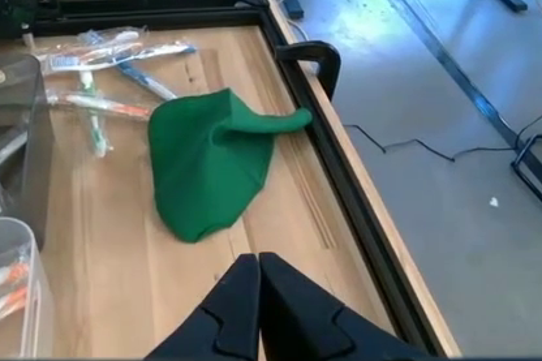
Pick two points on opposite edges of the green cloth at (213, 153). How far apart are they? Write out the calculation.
Real size ≈ 14.2 cm
Endpoints: (154, 109), (261, 188)
Size in the image = √((261 − 154)² + (188 − 109)²) = 133 px
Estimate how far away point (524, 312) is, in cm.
132.4
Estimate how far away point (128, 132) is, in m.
0.45
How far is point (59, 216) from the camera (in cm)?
38.0
